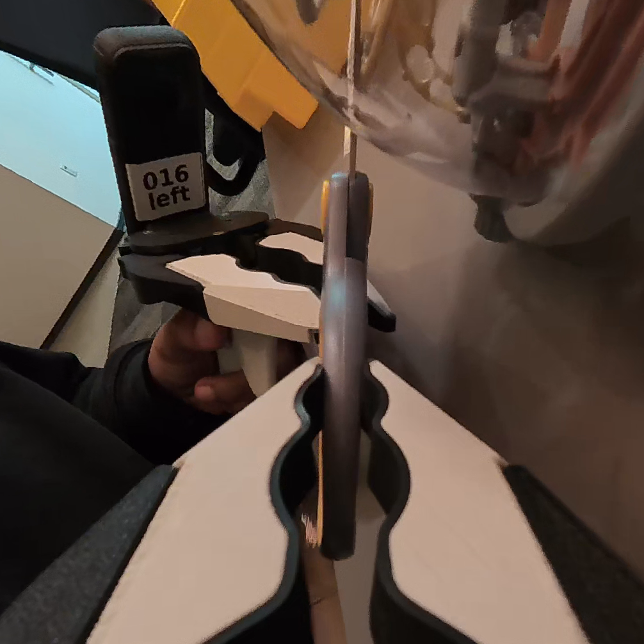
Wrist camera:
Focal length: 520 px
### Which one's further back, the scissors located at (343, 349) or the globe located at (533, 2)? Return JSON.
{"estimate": "scissors"}

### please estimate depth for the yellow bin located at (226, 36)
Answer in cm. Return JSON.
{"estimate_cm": 35.5}

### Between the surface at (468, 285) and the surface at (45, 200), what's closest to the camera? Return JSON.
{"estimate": "surface at (468, 285)"}

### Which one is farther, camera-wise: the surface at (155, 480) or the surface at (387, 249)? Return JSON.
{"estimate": "surface at (387, 249)"}

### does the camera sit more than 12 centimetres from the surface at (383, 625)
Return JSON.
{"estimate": false}

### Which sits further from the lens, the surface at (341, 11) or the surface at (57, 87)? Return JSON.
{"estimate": "surface at (57, 87)"}

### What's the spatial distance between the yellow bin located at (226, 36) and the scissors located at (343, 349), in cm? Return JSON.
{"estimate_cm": 28.9}

